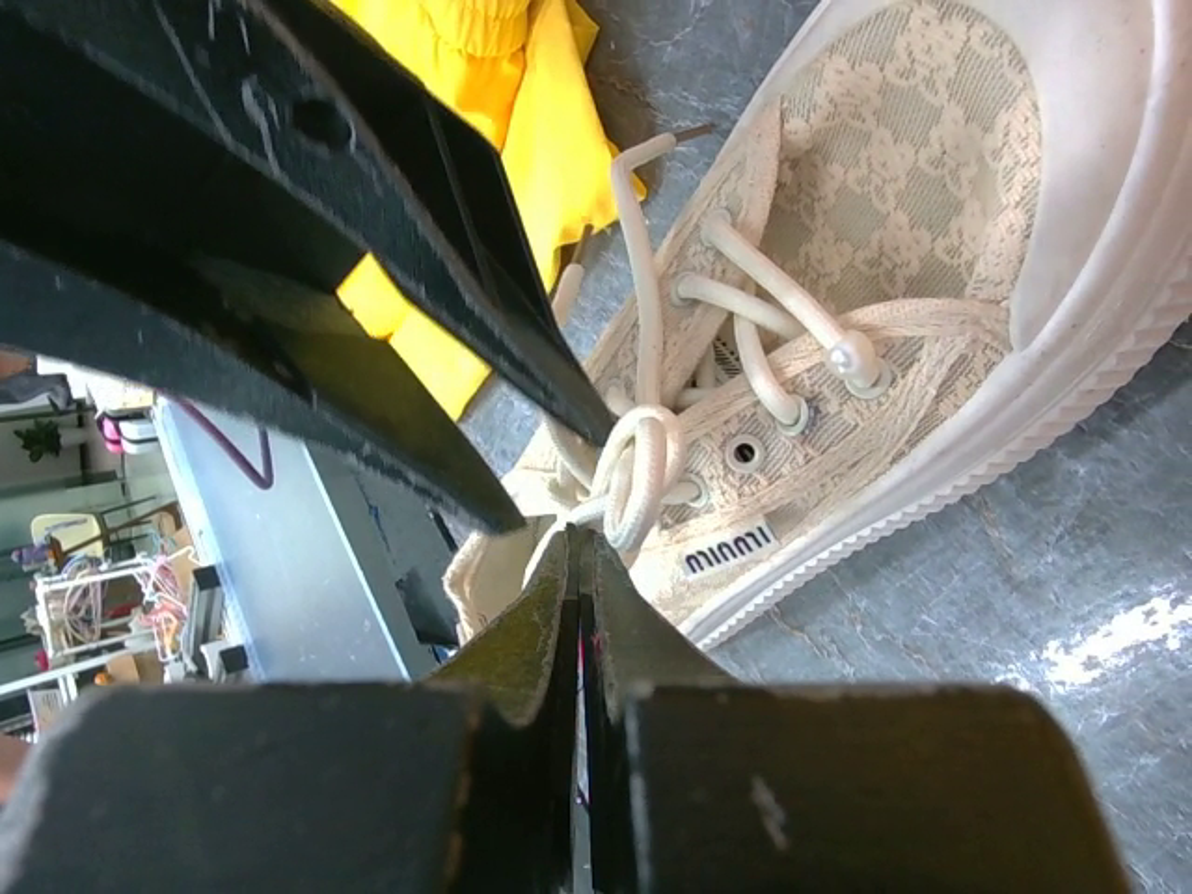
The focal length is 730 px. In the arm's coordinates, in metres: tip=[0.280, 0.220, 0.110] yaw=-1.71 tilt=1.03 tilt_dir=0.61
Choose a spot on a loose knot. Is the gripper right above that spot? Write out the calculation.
Loose knot: at (634, 475)
Spot straight below the gripper: (699, 517)
Offset right in the picture: about 0.007 m, after correcting for the viewing angle (in raw pixels, the point is left of the landing spot)
Offset up in the picture: about 0.016 m
Picture right, in the arm's axes = (cos(yaw), sin(yaw)) = (cos(-1.71), sin(-1.71)) = (-0.139, -0.990)
Picture up, in the arm's axes = (-sin(yaw), cos(yaw)) = (0.990, -0.139)
Move = offset right * picture right + offset up * picture up = 0.007 * (-0.139, -0.990) + 0.016 * (0.990, -0.139) = (0.015, -0.009) m
Goal = tip + move = (0.280, 0.220) + (0.015, -0.009) = (0.295, 0.211) m
Distance to move = sqrt(0.015^2 + (-0.009)^2) = 0.017 m
Lined up (within 0.02 m)? 0.017 < 0.02, so yes
